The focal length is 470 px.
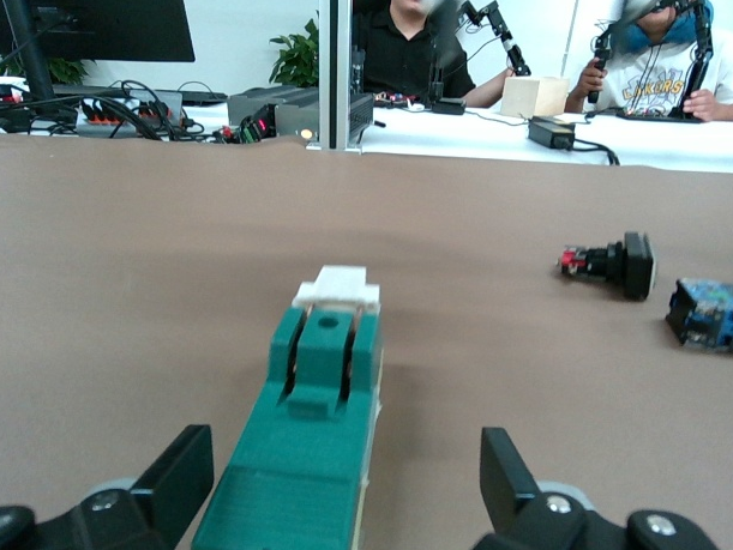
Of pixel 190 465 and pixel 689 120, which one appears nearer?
pixel 190 465

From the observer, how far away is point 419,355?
0.834 ft

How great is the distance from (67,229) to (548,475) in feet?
1.33

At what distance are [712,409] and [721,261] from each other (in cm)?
22.0

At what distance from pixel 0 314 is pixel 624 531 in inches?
12.83

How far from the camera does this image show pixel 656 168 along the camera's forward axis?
678mm

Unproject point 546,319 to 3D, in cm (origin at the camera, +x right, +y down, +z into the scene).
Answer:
(11.4, 2.8, 29.2)

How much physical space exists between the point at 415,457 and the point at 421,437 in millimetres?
11

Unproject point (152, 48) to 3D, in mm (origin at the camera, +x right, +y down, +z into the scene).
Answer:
(-418, -444, 913)

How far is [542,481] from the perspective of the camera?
18.2cm

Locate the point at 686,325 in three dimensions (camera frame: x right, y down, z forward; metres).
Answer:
(0.189, 0.030, 0.268)

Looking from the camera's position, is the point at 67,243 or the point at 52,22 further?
the point at 52,22

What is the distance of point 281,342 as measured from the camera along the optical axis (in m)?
0.18

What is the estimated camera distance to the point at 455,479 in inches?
7.14

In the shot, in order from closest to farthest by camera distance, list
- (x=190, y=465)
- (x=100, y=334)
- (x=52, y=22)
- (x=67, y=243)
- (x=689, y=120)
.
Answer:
1. (x=190, y=465)
2. (x=100, y=334)
3. (x=67, y=243)
4. (x=52, y=22)
5. (x=689, y=120)

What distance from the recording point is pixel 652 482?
183mm

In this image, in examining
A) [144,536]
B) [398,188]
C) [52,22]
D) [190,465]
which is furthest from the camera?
[52,22]

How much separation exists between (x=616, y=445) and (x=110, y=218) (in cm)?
42.4

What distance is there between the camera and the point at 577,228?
444mm

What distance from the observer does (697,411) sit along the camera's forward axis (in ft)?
0.72

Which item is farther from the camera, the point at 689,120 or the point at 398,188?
the point at 689,120

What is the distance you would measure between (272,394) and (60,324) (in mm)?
169

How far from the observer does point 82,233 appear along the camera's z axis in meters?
0.39
